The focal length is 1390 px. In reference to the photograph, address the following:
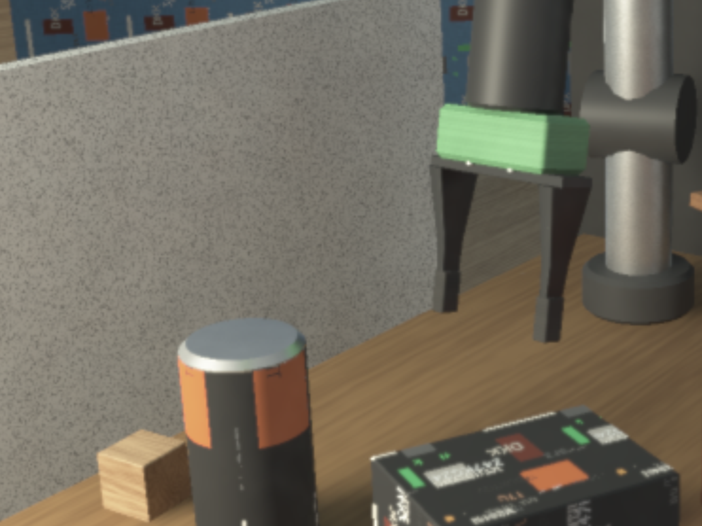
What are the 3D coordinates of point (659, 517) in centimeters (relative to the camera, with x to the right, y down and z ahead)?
(11.0, 9.1, 49.2)

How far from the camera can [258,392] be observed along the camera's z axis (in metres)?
0.70

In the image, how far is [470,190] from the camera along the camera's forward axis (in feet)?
2.70

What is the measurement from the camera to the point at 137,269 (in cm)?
108.6

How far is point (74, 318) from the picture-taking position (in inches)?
41.30

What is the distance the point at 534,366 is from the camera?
0.97m

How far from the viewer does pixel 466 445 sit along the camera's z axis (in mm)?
522

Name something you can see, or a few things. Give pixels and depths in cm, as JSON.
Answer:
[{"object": "cube", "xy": [144, 475], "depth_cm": 79.2}]

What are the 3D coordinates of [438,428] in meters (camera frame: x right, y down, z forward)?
(0.056, 0.106, 0.890)

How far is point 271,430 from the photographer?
71.4cm

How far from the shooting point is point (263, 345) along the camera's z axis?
2.357 ft
